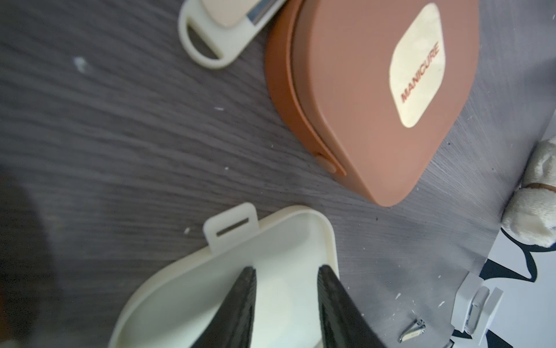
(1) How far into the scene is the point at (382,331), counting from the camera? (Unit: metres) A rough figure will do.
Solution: That's 0.23 m.
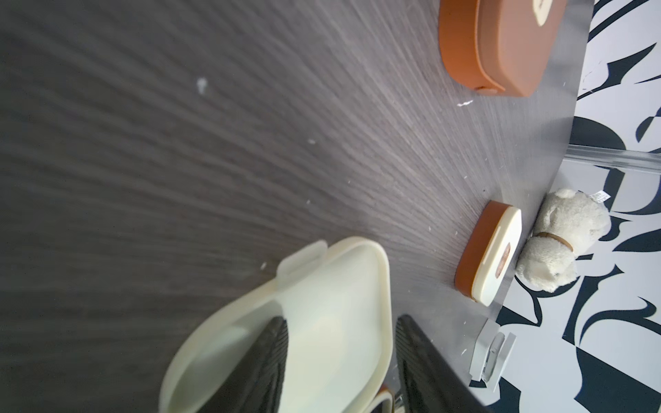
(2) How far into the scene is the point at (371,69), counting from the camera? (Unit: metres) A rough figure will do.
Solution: That's 0.09 m.
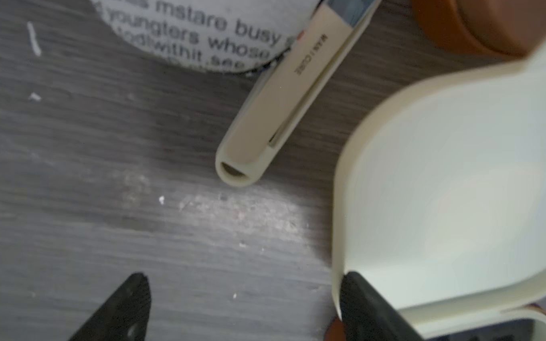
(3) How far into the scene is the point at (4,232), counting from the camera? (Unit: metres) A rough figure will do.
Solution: That's 0.10 m.
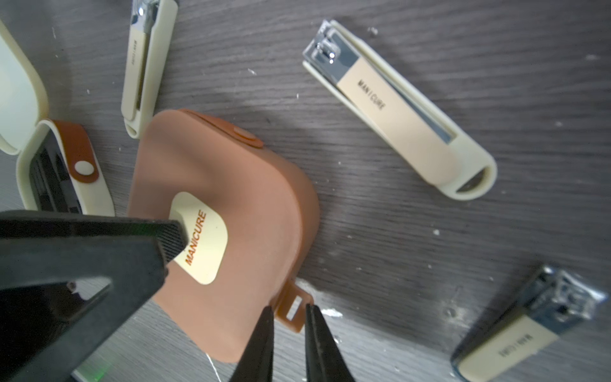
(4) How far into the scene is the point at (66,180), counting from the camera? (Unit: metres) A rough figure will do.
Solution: That's 0.19 m.
